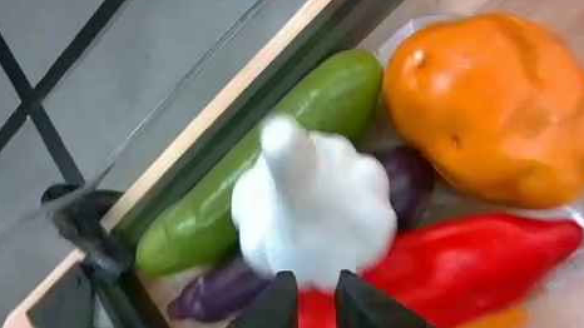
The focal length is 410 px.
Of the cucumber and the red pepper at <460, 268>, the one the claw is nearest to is the red pepper.
